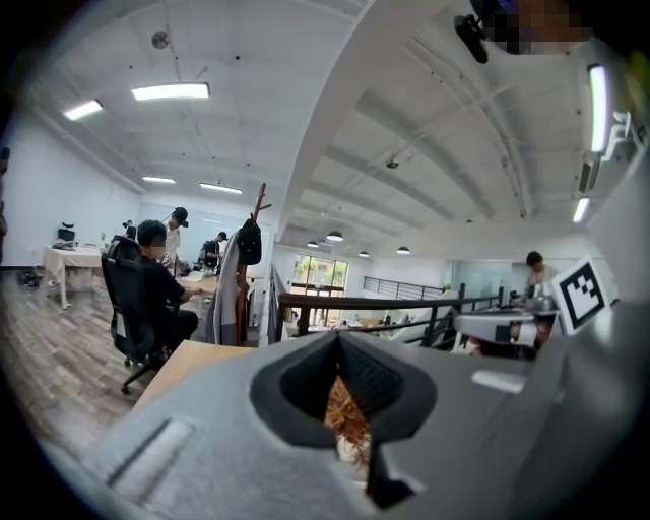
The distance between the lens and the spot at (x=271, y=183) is 439 cm.
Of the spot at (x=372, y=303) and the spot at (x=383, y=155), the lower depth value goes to the spot at (x=372, y=303).
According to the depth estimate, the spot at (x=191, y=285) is 132 cm from the camera.
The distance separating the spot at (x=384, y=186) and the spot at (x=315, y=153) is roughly 334 cm.
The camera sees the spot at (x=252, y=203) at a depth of 461 cm.
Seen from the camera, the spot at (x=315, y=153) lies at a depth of 119 cm.
